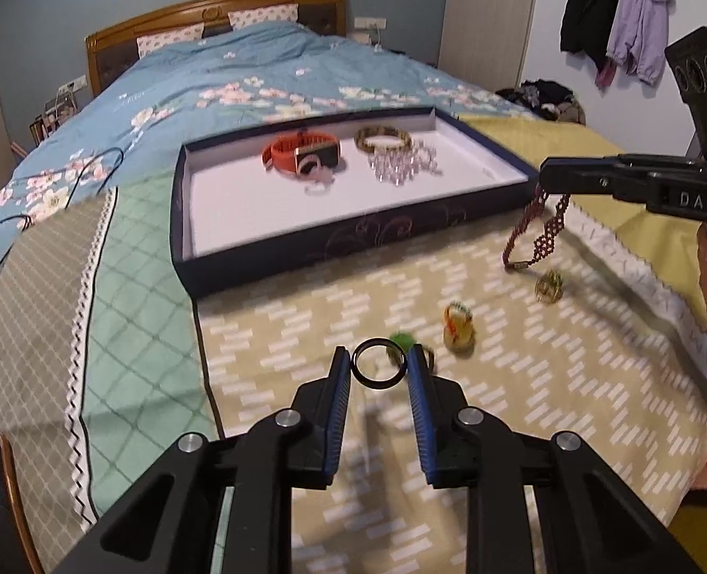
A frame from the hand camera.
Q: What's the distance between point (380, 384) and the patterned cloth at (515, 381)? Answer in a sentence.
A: Between point (380, 384) and the patterned cloth at (515, 381), the distance is 76 millimeters.
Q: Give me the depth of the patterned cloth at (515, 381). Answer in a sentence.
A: Seen from the camera, the patterned cloth at (515, 381) lies at a depth of 151 millimeters.
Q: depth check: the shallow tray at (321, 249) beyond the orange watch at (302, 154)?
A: No.
